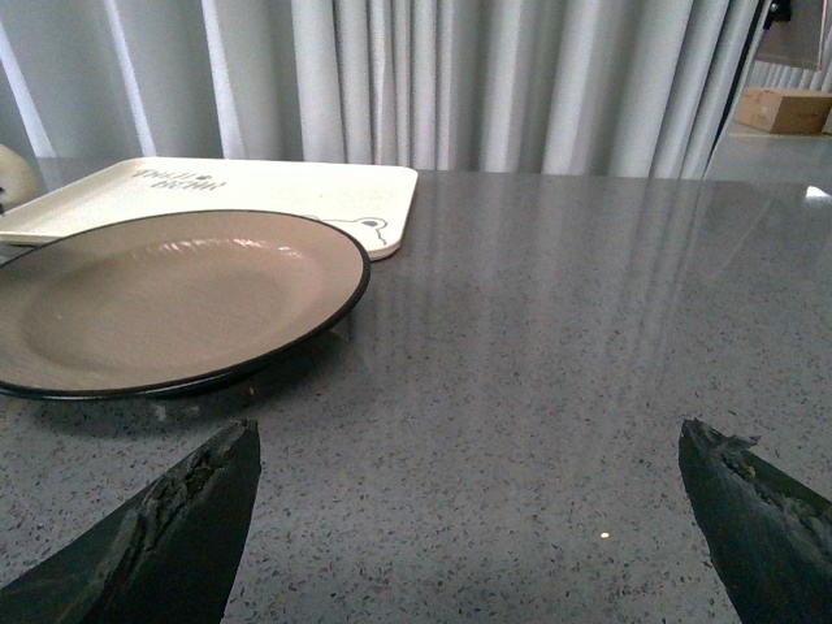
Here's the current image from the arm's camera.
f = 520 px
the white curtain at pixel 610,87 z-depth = 0.681 m
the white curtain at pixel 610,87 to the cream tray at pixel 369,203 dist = 0.375 m
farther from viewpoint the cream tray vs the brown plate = the cream tray
